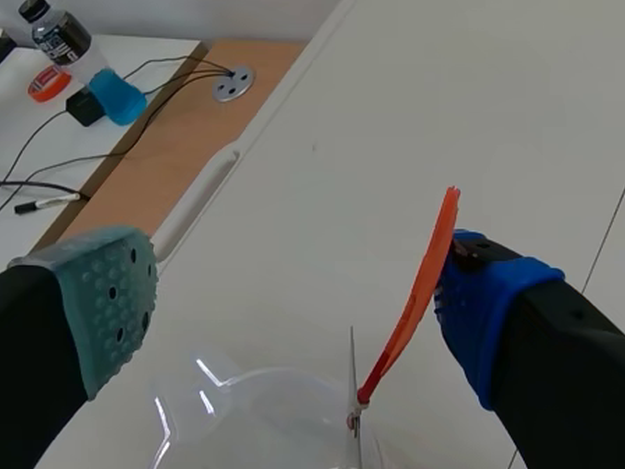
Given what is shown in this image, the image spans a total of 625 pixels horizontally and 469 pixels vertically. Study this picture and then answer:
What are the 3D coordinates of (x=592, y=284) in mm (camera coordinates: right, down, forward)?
(135, 24, 256)

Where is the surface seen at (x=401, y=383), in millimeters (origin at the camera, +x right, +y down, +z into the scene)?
(45, 75, 272)

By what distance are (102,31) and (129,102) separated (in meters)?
0.365

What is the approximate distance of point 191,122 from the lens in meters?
0.856

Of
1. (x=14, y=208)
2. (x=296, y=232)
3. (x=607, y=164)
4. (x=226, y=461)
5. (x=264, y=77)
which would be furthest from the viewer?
(x=14, y=208)

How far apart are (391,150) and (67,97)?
0.889 metres

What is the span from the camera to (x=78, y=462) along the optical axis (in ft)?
1.066

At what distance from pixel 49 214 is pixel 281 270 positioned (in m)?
0.646

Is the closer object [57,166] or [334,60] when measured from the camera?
[334,60]

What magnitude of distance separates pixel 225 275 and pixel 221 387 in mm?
147

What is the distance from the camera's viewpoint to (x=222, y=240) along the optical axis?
376mm

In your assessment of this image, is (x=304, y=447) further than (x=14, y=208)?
No

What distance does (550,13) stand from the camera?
36.1 cm

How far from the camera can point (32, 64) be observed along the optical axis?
1.206 meters

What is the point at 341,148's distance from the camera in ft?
1.237

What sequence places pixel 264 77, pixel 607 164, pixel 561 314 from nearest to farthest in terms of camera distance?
1. pixel 561 314
2. pixel 607 164
3. pixel 264 77

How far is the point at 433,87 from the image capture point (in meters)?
0.371

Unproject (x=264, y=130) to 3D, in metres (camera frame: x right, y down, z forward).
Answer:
(-0.036, -0.079, 0.418)

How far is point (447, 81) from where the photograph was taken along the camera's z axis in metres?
0.368

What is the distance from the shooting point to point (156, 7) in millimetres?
979

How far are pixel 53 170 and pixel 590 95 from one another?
85.3cm

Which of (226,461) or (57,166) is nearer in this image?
(226,461)

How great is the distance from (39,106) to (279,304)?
0.947m
